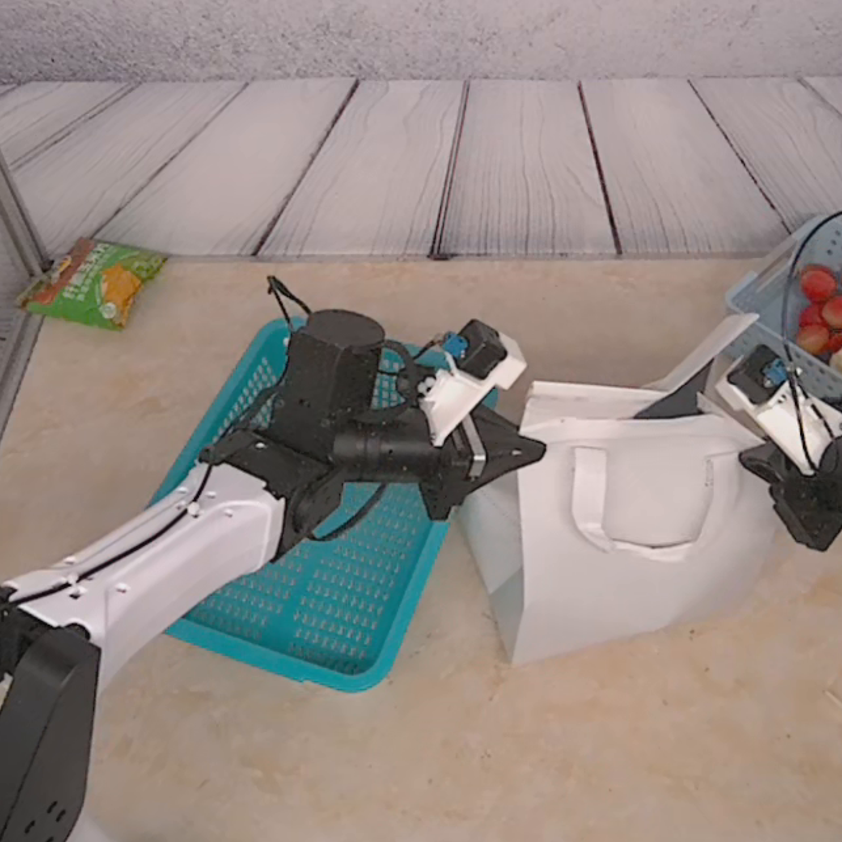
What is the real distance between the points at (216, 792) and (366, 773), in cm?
12.7
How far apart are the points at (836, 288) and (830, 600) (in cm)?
37.8
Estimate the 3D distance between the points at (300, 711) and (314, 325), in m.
0.392
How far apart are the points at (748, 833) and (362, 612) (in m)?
0.382
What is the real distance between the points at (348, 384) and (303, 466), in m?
0.066
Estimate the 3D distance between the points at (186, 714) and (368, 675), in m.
0.199
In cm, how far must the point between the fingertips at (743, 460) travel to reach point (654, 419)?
8.5
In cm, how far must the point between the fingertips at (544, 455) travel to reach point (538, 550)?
8.5
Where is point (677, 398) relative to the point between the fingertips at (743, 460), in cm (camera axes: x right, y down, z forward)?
-6.1, -5.2, -3.3
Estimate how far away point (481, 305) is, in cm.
119.8
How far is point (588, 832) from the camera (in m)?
0.819
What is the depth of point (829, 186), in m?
1.193
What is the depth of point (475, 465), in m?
0.715
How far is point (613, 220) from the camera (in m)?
1.233
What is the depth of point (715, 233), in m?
1.251
